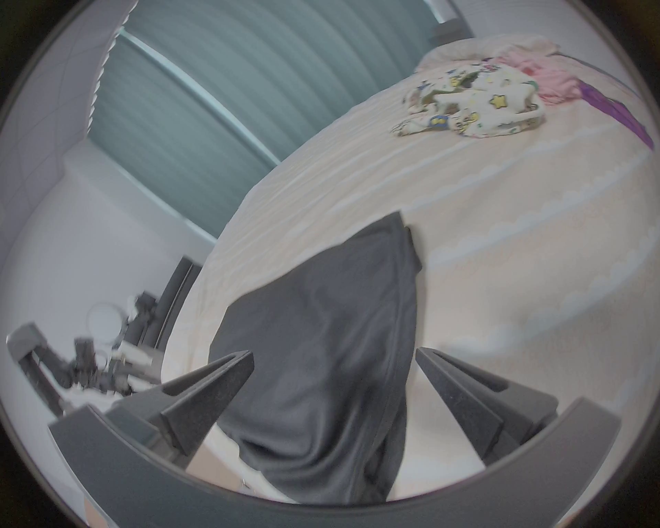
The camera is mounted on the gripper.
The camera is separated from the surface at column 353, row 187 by 11.3 in.
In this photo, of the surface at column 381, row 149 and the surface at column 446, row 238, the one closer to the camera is the surface at column 446, row 238.
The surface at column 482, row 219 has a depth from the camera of 4.9 in.
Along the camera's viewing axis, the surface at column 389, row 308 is 5.2 in out.
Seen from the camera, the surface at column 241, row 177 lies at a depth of 63.1 in.
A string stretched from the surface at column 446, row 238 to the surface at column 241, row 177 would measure 77.8 in.
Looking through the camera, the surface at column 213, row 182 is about 63.6 in away.
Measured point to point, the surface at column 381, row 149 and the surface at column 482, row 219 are 10.5 in apart.
